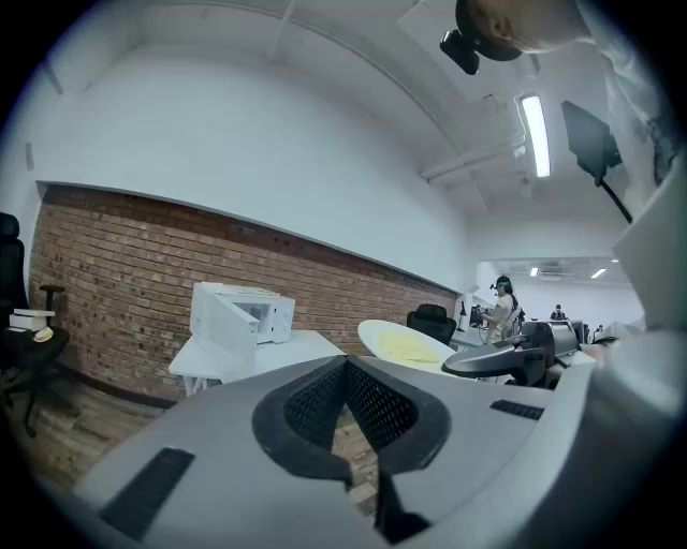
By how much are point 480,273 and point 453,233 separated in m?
1.071

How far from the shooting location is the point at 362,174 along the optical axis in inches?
51.23

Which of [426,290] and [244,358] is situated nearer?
[244,358]

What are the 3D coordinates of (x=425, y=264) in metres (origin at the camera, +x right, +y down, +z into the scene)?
(1.002, -0.151, 1.858)

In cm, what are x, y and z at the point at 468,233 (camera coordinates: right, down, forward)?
(251.6, -87.7, 274.4)

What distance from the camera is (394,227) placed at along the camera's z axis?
60.43 inches

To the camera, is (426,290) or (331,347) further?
(426,290)

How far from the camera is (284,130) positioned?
3.000 ft

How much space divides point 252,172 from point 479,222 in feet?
12.340

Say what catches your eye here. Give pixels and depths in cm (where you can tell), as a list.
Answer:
- microwave (238, 315): 35.9 cm
- plate (399, 344)

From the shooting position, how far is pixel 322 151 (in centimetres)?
108.8

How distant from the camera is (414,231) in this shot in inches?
68.04

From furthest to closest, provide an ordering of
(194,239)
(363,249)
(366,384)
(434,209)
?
1. (434,209)
2. (363,249)
3. (194,239)
4. (366,384)

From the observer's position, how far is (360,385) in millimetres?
88

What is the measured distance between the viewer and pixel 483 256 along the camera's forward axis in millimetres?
2502

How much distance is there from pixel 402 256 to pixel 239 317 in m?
1.541

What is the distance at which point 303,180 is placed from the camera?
3.359 ft

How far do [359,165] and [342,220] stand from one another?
0.584 meters
